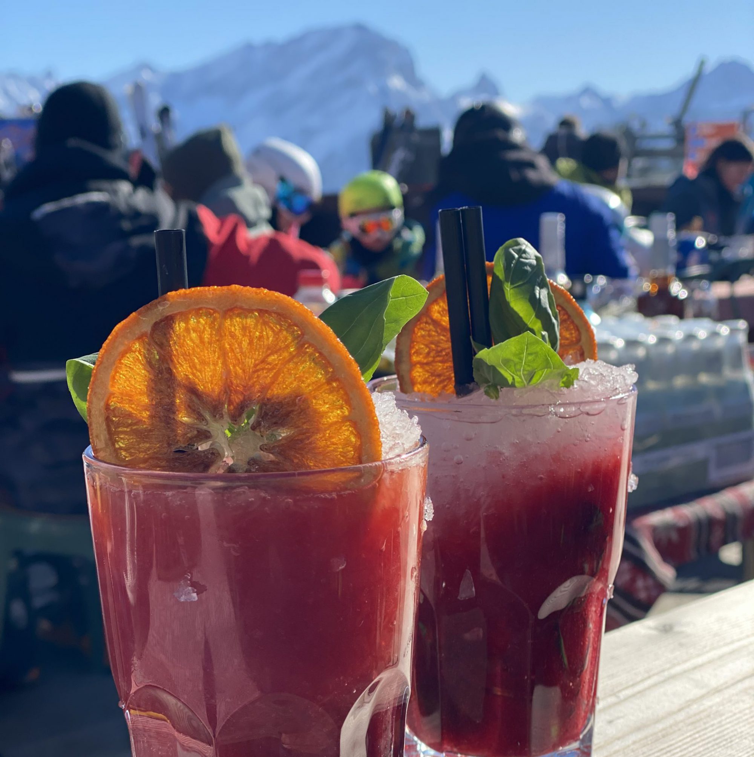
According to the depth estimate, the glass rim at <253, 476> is 33 centimeters from the camera.
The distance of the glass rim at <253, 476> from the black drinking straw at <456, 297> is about 9 centimeters.
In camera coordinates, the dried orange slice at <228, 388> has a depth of 34 centimeters.
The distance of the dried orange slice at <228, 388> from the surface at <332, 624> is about 7 centimeters.
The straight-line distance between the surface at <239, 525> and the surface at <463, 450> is 8 centimeters.
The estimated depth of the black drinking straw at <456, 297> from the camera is 38 centimeters.
